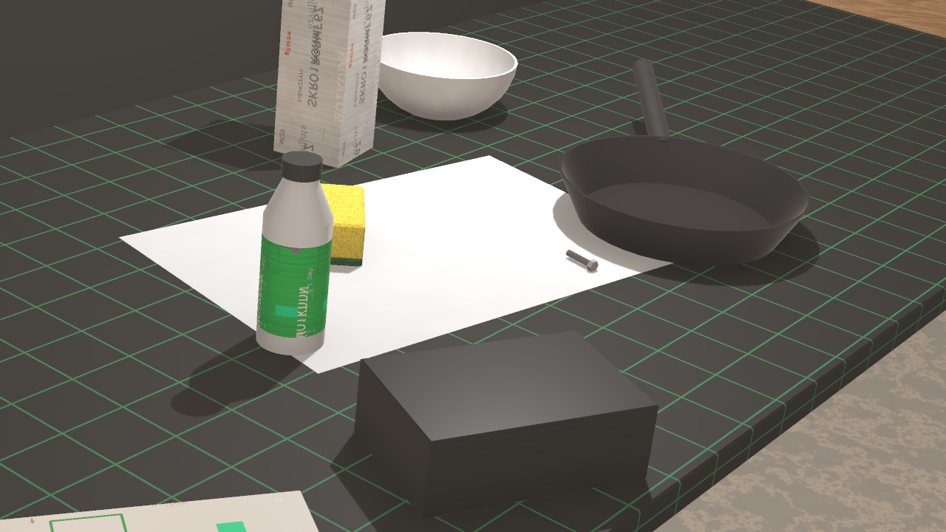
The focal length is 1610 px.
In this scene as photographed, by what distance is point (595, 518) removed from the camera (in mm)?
1054

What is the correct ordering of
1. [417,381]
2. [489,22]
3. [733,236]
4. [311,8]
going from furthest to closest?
[489,22] → [311,8] → [733,236] → [417,381]

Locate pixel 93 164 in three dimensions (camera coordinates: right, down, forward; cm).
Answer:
(-35.8, -9.6, 151.6)

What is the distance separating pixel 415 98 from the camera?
1691 mm

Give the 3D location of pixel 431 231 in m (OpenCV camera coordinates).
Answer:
(-0.038, -0.031, 1.456)

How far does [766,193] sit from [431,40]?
1.476 ft

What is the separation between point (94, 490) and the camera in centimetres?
102.0

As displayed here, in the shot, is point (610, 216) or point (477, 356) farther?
point (610, 216)

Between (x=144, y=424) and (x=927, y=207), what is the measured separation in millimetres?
901

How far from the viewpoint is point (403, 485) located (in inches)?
41.39

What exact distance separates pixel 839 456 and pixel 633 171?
3.811ft

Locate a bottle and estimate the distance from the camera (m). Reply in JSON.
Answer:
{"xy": [295, 259], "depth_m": 1.180}

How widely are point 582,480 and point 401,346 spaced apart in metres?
0.226

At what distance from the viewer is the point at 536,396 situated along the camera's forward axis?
107.5 cm

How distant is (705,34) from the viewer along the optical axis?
7.122ft

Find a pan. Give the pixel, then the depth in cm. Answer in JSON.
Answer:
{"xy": [680, 192], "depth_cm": 160.4}

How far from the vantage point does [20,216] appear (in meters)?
1.390

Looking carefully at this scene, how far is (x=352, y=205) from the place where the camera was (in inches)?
54.86

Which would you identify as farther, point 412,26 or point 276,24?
point 412,26
